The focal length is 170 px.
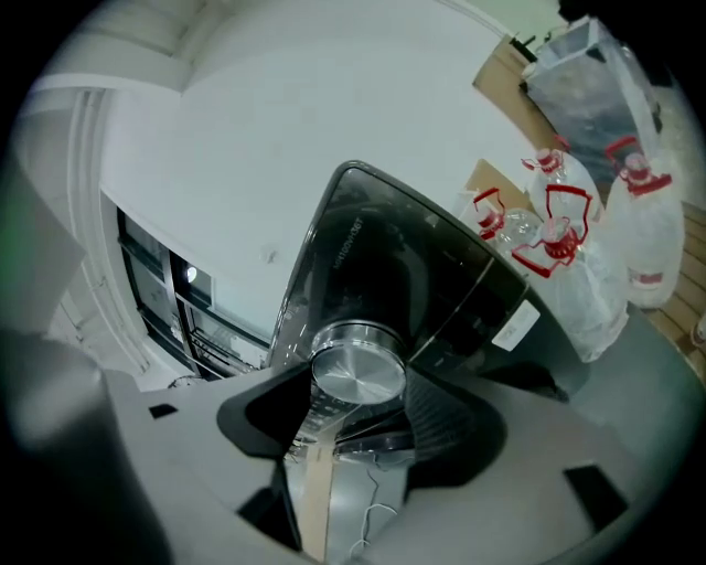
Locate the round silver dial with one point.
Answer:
(356, 374)

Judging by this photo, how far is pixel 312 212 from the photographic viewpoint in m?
0.774

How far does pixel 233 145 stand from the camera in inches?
23.99

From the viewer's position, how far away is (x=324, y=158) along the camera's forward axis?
652 millimetres

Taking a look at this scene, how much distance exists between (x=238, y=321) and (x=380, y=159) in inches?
81.02

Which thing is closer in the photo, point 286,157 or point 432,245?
point 432,245

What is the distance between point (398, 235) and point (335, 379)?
0.289 feet

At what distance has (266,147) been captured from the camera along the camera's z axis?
626 mm

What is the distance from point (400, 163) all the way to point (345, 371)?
0.830 m

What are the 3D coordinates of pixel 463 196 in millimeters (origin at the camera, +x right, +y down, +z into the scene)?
(460, -366, 594)

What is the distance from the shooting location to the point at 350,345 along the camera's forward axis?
83mm

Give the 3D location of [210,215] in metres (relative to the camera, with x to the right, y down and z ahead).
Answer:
(-0.899, -0.413, 0.795)

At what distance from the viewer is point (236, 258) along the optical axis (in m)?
0.924

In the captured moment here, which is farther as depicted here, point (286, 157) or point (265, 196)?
point (265, 196)

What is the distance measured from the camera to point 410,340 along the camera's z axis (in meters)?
0.098

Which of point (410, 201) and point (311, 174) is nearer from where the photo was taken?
point (410, 201)

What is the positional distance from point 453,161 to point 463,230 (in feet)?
2.754

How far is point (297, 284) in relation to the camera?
0.308 ft
